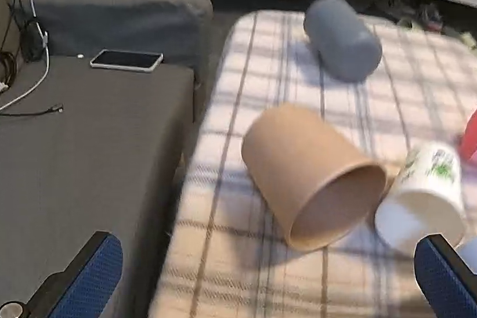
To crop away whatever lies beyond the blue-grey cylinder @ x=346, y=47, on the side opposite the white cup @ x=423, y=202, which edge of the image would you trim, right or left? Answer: left
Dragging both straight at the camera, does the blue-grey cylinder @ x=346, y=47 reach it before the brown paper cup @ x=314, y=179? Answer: no
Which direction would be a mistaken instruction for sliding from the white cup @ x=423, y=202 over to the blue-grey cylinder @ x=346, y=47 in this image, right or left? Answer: right
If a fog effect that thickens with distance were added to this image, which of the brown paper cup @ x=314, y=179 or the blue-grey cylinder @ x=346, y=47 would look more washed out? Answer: the blue-grey cylinder
